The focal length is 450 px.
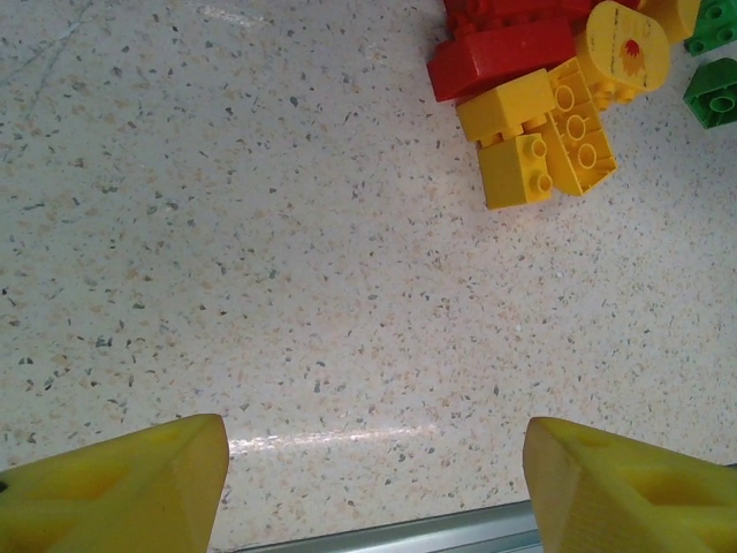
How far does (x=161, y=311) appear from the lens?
17.2cm

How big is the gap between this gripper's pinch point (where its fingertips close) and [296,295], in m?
0.11

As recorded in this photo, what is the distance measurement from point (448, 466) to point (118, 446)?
0.19 metres

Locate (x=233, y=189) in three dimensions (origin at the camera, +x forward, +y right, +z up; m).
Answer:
(0.182, -0.055, 0.035)

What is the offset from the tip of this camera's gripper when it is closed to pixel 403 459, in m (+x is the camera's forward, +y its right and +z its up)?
(0.124, 0.016, -0.055)

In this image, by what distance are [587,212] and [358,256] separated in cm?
14.9

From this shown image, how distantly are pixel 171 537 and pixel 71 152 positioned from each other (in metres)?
0.14

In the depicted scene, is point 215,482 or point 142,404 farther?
point 142,404

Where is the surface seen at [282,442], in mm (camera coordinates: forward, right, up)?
(193, -37, -72)

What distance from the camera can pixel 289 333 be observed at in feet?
0.63

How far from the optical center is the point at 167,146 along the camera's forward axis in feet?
0.56

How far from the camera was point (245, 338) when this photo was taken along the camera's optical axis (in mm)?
186

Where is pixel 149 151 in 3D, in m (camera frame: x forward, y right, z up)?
(0.169, -0.083, 0.047)

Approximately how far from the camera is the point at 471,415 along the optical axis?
233 mm

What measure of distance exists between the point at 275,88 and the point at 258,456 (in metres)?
0.16

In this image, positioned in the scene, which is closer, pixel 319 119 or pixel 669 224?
pixel 319 119

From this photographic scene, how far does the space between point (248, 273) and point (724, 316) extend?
13.31 inches

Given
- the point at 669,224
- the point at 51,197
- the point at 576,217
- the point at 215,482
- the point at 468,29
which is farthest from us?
the point at 669,224

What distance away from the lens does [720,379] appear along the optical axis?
0.32 metres

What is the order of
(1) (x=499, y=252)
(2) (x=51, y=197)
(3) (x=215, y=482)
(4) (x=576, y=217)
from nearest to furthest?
(3) (x=215, y=482)
(2) (x=51, y=197)
(1) (x=499, y=252)
(4) (x=576, y=217)

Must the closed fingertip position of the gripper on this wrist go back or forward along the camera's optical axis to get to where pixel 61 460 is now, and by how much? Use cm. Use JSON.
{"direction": "back", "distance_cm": 2.4}

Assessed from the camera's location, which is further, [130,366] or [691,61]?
[691,61]

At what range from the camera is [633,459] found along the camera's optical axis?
0.07 m

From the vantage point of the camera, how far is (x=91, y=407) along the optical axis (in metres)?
0.16

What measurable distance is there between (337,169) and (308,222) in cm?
2.8

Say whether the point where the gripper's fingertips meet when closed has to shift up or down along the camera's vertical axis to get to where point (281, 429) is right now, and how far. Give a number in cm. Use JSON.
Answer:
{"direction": "down", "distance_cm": 3.2}

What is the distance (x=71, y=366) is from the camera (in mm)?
161
